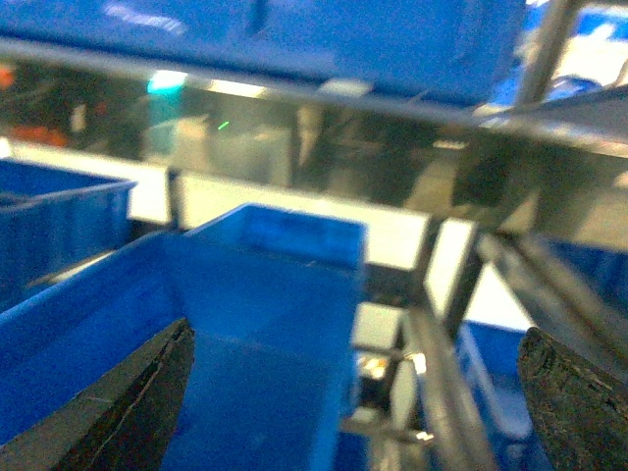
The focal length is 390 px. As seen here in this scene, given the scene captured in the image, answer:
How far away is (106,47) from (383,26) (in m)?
0.151

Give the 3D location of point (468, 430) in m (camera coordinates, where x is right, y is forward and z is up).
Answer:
(0.211, 0.553, -0.262)

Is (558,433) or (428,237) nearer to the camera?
(558,433)

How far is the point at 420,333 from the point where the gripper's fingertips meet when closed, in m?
0.798

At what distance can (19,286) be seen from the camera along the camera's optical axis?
734mm

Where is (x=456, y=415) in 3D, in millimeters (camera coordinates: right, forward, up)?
(208, 591, -257)

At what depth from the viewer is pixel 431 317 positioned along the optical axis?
2.833 ft

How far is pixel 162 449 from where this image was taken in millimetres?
84

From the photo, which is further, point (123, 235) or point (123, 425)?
point (123, 235)

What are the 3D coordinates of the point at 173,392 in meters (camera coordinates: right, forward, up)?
(-0.032, 0.087, -0.033)

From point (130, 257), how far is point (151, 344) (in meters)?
0.509

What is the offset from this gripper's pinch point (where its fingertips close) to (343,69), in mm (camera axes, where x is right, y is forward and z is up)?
(3, 96, 112)

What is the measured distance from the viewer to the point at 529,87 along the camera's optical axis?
0.754 meters

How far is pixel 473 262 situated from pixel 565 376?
2.952 ft

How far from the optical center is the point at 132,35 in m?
0.206

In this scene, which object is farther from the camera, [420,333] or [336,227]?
[336,227]

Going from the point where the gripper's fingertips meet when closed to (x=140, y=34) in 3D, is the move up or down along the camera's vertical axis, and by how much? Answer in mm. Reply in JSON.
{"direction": "up", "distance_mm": 134}

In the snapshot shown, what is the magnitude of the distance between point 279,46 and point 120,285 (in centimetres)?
43.9

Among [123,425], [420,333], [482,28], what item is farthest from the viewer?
[420,333]

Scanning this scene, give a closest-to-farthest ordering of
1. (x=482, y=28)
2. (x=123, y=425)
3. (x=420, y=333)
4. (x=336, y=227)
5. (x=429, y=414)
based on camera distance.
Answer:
(x=123, y=425), (x=482, y=28), (x=429, y=414), (x=420, y=333), (x=336, y=227)

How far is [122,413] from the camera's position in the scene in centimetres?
6.9

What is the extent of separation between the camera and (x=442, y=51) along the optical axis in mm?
190

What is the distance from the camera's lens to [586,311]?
53.8 centimetres

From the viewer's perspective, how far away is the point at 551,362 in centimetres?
8.6

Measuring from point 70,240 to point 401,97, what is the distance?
88.8 centimetres

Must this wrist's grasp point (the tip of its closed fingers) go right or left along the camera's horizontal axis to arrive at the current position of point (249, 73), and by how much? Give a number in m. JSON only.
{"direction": "left", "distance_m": 0.047}

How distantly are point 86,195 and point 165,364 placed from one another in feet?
3.144
